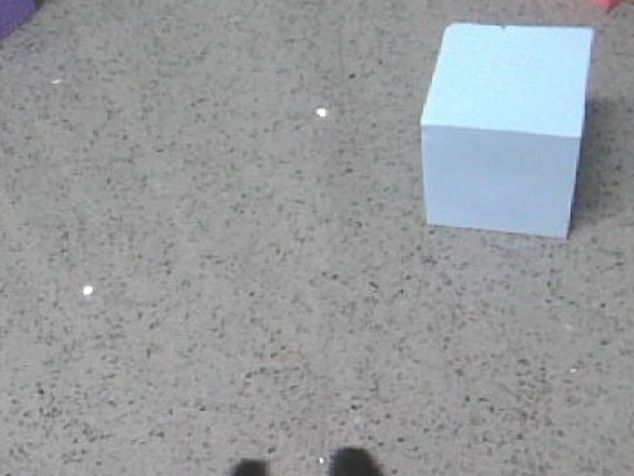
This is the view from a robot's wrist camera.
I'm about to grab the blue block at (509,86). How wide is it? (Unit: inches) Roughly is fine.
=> About 2 inches.
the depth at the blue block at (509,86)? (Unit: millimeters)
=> About 349 millimeters.
